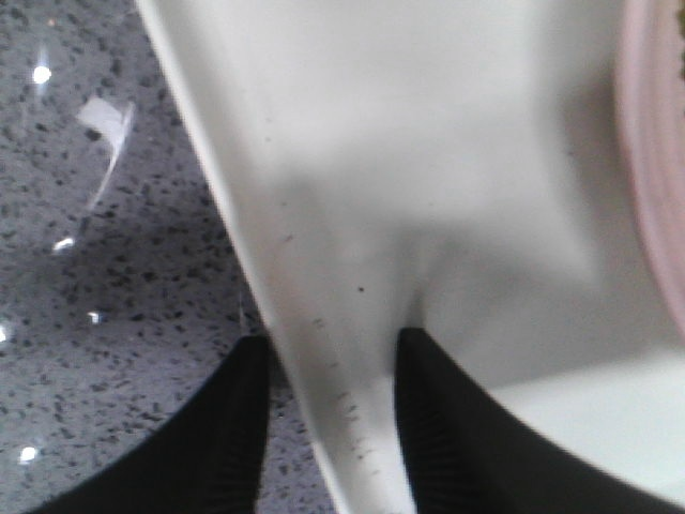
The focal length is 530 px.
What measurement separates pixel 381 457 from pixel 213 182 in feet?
0.252

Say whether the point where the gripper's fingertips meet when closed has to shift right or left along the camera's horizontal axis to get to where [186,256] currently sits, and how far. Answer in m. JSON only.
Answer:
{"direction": "left", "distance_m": 0.032}

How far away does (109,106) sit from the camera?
113 mm

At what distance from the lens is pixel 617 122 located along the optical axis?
106 millimetres

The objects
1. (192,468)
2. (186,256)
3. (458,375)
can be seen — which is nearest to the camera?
(192,468)

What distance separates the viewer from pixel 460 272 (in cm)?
11.7

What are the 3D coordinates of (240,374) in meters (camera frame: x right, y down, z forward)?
(-0.016, 0.025, 0.097)

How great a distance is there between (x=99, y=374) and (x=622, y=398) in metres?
0.124

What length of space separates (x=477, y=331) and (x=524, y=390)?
19 millimetres

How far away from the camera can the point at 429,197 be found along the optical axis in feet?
0.371

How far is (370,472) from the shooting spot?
0.130 m

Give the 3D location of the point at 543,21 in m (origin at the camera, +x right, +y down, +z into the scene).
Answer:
(0.041, -0.041, 0.102)

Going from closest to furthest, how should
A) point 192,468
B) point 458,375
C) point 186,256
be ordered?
point 192,468, point 458,375, point 186,256

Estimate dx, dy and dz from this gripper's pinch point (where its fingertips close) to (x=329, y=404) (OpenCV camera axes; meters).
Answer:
(0.000, 0.010, 0.005)

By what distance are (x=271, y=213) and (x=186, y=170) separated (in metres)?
0.021

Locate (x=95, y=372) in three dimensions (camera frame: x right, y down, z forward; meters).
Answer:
(-0.057, 0.033, 0.131)

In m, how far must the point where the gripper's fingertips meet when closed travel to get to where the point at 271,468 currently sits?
0.036

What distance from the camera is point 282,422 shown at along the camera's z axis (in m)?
0.132

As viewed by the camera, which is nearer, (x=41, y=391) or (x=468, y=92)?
(x=468, y=92)

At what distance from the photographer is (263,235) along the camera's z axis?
0.116m

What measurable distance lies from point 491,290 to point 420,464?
40mm

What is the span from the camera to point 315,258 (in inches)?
4.64

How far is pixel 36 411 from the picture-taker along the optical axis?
5.33 inches

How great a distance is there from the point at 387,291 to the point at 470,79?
48mm

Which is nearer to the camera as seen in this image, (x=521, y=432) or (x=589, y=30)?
(x=521, y=432)

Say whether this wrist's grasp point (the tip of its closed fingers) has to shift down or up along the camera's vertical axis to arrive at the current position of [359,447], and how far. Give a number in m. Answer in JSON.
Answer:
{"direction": "down", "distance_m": 0.021}
